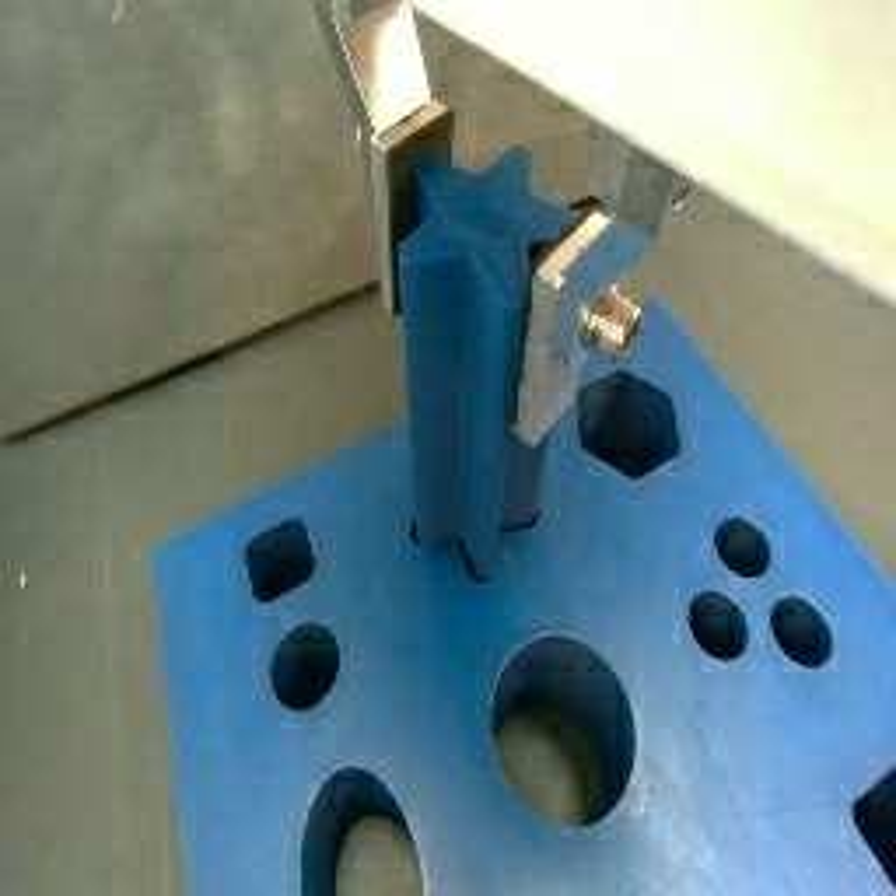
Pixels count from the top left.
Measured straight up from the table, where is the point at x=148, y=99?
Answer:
Its height is 3.3 in.
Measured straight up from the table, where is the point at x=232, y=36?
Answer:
Its height is 3.8 in.
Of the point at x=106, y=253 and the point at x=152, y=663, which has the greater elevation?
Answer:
The point at x=106, y=253 is higher.
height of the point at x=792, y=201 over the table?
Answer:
It's 7.2 in up.
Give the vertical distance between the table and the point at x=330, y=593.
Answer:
Its height is 2.0 in.
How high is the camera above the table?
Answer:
The camera is at 8.8 in.
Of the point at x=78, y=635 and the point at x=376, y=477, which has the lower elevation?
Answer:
It's the point at x=78, y=635.
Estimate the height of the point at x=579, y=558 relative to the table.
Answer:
It's 2.0 in up.
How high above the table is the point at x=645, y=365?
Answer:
It's 2.0 in up.
